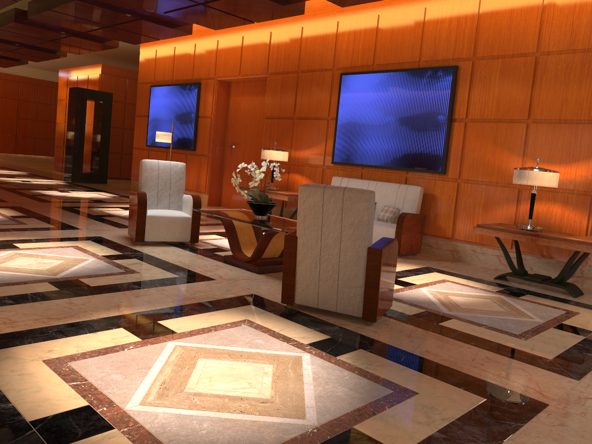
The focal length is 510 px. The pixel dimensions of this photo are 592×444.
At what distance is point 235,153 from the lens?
1065 cm

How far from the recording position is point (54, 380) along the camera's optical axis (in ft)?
7.76

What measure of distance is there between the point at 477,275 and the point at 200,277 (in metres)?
3.27

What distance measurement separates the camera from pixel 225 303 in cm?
385

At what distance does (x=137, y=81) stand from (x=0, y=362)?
50.0 ft

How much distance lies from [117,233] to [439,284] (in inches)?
155

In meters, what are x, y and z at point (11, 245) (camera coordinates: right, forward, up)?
(-2.84, 5.13, -0.45)

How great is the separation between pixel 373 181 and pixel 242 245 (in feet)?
9.26

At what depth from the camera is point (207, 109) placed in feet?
35.2

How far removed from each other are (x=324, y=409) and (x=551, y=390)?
1.35 metres

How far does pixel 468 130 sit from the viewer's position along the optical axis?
673 cm

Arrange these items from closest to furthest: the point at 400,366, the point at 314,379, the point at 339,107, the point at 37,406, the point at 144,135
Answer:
the point at 37,406 → the point at 314,379 → the point at 400,366 → the point at 339,107 → the point at 144,135

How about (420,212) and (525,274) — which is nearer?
(525,274)

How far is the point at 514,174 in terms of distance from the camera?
18.4ft

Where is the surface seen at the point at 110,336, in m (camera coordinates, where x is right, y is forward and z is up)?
(-1.07, 2.97, -0.78)

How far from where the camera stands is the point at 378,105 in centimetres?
766

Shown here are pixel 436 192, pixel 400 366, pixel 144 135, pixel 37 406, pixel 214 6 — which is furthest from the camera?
pixel 144 135

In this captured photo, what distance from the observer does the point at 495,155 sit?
6483 mm

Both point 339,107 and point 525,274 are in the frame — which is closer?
point 525,274

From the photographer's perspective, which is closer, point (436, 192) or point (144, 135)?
point (436, 192)

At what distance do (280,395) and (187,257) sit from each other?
3.16 metres

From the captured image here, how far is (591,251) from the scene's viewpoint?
493cm

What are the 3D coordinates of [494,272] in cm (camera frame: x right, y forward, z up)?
(241, 623, -86)
